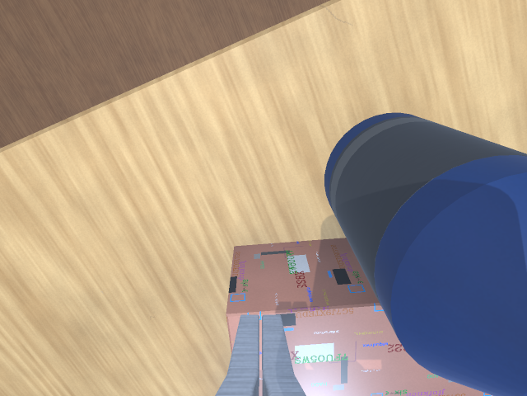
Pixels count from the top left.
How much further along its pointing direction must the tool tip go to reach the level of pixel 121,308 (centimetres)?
10.5 centimetres

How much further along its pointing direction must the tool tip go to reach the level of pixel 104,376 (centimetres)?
10.4 centimetres

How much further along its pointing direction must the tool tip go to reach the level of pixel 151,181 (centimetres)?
10.6 centimetres

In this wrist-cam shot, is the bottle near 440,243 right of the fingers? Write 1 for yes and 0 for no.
1

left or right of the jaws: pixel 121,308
left

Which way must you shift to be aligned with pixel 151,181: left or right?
left

